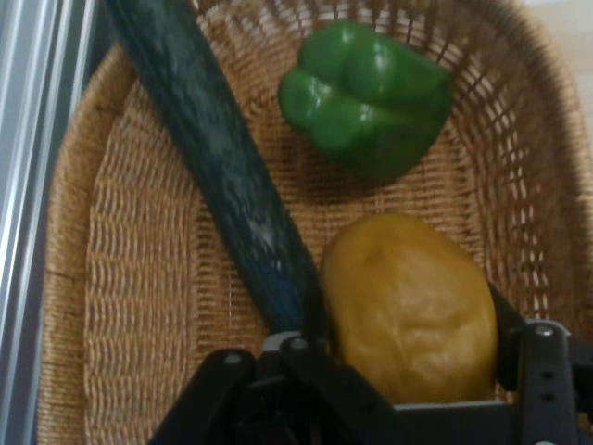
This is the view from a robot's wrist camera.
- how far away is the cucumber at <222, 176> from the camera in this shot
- 263 millimeters
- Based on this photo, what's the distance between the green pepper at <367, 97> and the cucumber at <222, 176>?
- 75 millimeters
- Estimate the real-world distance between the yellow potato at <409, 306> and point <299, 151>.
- 196 millimeters
